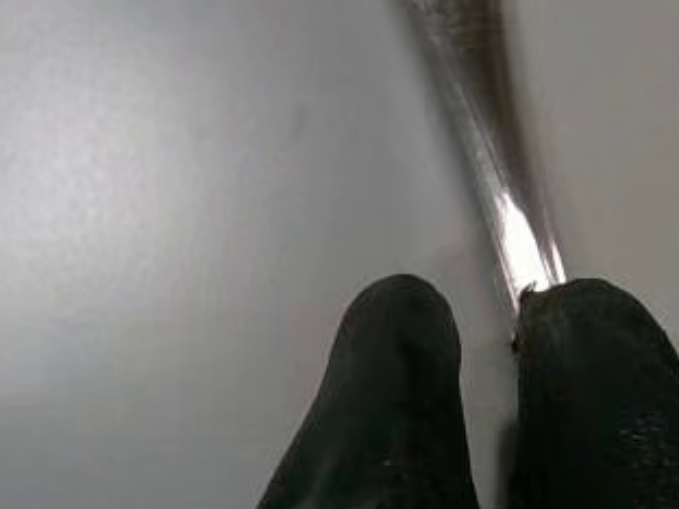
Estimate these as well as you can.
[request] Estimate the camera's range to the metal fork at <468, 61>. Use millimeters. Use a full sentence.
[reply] The depth of the metal fork at <468, 61> is 122 millimeters.
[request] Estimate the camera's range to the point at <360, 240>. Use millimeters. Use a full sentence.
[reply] The depth of the point at <360, 240> is 113 millimeters.
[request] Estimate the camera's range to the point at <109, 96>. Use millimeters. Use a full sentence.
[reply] The depth of the point at <109, 96> is 120 millimeters.
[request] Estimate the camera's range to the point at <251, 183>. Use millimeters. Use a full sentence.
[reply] The depth of the point at <251, 183> is 116 millimeters.
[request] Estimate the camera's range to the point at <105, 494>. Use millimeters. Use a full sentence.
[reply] The depth of the point at <105, 494> is 101 millimeters.
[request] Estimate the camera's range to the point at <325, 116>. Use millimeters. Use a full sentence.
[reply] The depth of the point at <325, 116> is 120 millimeters.
